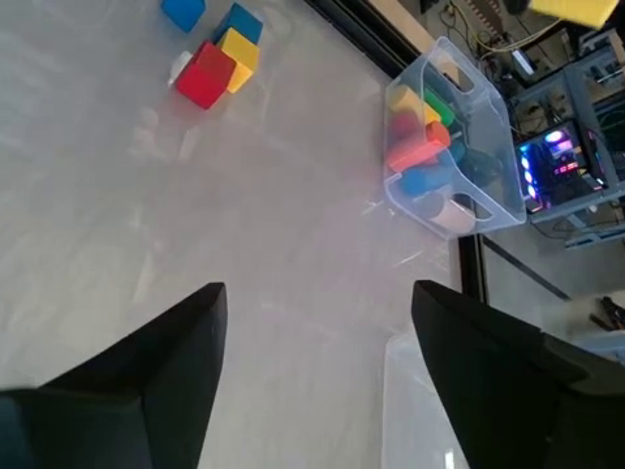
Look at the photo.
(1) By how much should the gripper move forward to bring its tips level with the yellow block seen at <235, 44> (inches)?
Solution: 10.1 inches
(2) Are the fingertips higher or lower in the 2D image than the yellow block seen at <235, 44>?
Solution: lower
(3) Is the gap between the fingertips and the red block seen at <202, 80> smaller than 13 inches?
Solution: yep
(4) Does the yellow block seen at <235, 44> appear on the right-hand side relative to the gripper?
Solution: nope
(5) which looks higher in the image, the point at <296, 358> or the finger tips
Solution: the finger tips
